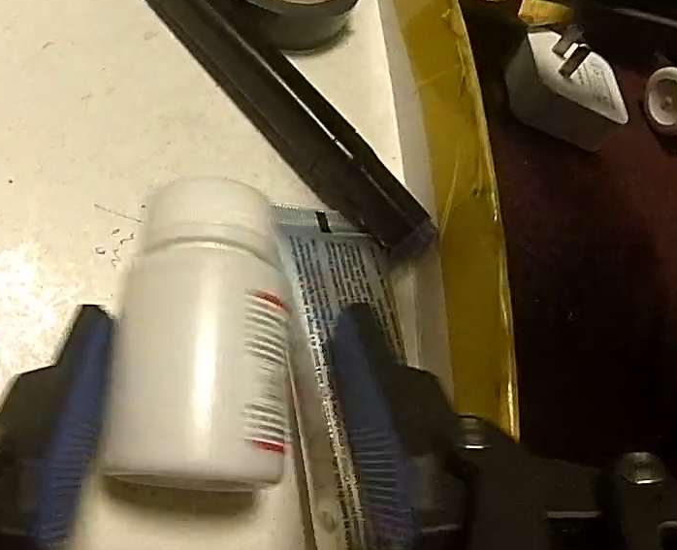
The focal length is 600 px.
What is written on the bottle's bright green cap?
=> The bottle's cap is white, not green, and no writing can be seen on it.
Now determine: the white charger at x=564, y=91 or point x=95, y=124, which is farther from the camera?
=> The white charger at x=564, y=91
What's the distance from my viewpoint to the white pill bottle at x=200, y=334?
=> Approximately 0.104 metres
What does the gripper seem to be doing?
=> It seems to be moving in to grasp the bottle between its jaws.
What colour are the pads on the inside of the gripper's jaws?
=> Dark blue
What distance separates the spot at x=320, y=307 from the camera?
=> Approximately 0.139 metres
Give me the depth of the long black marker at x=268, y=91.
=> Approximately 0.158 metres
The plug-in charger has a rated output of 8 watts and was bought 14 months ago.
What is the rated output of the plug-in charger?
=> The charger's rated output is 8 watts.
